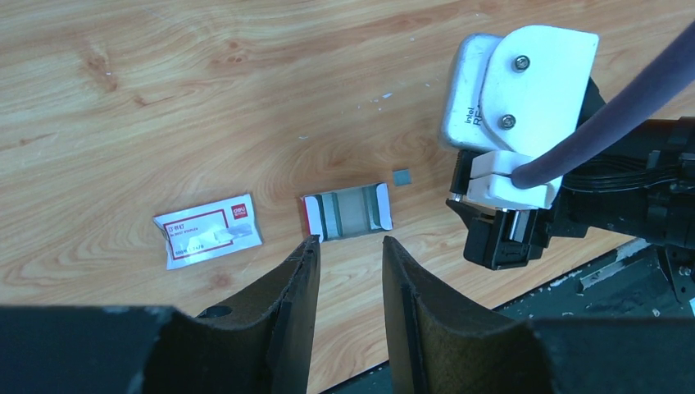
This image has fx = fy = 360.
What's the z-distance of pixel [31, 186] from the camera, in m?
0.234 metres
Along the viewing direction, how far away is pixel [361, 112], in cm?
29.0 centimetres
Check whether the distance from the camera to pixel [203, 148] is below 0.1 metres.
Nope
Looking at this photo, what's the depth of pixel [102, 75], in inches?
9.6 inches
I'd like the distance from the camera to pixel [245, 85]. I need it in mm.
267 millimetres
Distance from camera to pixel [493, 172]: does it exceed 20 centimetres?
Nope
